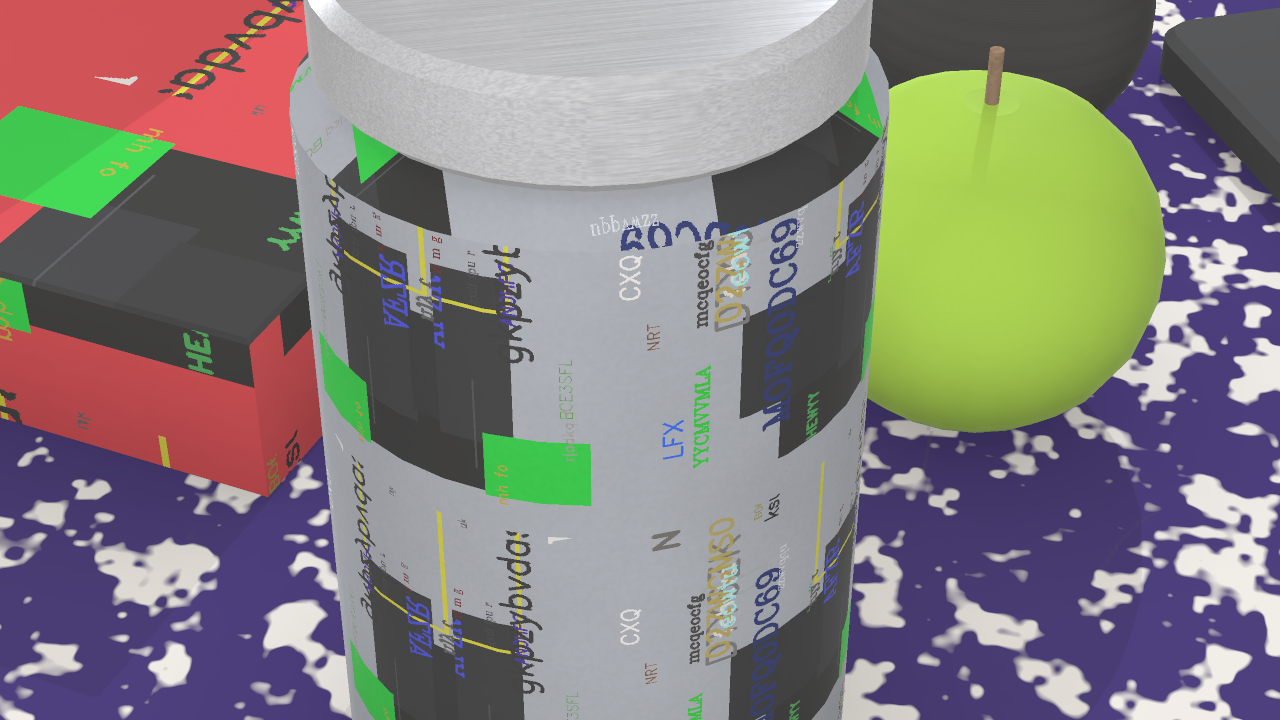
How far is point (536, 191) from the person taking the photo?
261mm

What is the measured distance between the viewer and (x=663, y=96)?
25.3 cm

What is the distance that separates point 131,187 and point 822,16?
193 mm

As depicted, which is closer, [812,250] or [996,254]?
[812,250]

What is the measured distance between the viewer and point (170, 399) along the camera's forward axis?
1.302ft

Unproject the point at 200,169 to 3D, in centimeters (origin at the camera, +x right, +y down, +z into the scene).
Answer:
(-8.2, -3.6, 42.4)

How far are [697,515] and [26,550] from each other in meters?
0.154

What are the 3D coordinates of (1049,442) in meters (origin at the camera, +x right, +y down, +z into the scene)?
(0.075, 0.015, 0.415)

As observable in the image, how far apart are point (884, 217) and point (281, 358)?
0.106 m

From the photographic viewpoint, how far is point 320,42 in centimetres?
27.0

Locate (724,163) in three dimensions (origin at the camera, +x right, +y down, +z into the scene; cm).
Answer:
(1.0, -2.3, 26.1)

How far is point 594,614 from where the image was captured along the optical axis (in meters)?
0.293

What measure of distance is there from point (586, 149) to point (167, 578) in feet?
0.529

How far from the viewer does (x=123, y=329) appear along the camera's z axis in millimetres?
391

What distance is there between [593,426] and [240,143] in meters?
0.178

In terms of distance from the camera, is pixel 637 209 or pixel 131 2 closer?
pixel 637 209

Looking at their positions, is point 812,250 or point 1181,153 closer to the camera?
point 812,250

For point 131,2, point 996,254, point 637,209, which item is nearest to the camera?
point 637,209

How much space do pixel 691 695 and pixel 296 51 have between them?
20.3 centimetres

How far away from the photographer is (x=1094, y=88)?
466 mm

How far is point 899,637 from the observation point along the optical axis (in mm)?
374

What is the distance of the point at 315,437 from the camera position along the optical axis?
413 mm

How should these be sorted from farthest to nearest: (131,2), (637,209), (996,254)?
(131,2) → (996,254) → (637,209)
